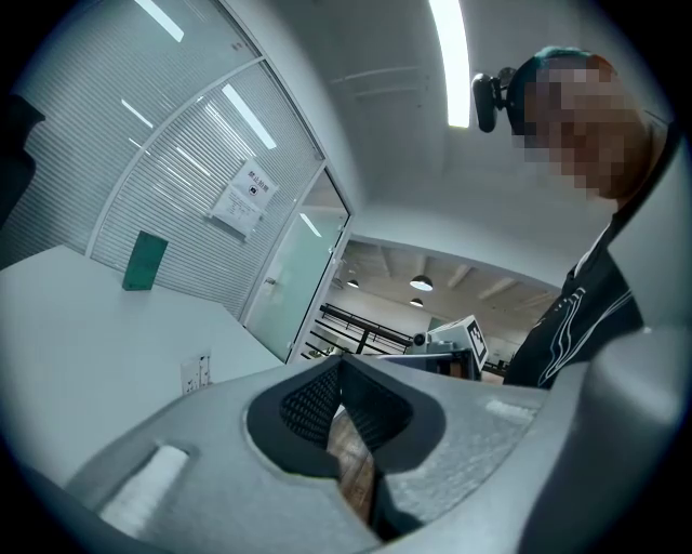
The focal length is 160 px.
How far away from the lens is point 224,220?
89.3cm

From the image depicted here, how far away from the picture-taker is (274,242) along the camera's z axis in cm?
130.8

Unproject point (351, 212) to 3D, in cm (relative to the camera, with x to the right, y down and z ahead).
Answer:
(11.0, -92.4, 231.1)

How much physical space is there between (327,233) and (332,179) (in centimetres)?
67.1

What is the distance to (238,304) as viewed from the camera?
1.143m

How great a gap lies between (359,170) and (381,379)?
2.573 metres

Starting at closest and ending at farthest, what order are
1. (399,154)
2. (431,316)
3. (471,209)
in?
1. (471,209)
2. (399,154)
3. (431,316)

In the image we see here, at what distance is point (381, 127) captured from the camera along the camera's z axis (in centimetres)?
184.7

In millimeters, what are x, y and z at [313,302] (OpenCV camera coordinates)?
(-412, 356, 2098)

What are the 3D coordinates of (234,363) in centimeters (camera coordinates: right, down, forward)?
(-37.7, 30.0, 45.6)

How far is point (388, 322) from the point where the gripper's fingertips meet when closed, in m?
6.145

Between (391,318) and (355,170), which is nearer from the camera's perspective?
(355,170)

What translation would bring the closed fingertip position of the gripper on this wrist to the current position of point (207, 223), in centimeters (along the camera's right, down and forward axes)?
(-85.9, -37.5, 70.1)

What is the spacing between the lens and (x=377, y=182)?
2.599 metres

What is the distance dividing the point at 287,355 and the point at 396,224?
2.310m

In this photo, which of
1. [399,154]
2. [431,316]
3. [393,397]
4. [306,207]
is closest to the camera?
[393,397]

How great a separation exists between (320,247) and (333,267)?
35.1cm

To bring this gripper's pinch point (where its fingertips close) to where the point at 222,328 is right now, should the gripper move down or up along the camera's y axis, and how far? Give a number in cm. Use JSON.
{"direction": "down", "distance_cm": 19.8}

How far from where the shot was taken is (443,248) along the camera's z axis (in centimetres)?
185.8

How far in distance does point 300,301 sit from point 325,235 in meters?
0.912

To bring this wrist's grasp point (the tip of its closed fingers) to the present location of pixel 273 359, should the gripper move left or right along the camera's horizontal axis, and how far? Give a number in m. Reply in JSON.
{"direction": "left", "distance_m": 0.311}

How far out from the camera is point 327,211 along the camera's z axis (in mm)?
1946

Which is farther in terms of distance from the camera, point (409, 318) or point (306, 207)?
point (409, 318)

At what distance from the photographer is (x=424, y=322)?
5.531m

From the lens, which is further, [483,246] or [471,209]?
[471,209]

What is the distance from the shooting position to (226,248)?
969 millimetres

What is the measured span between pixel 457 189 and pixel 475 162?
0.569m
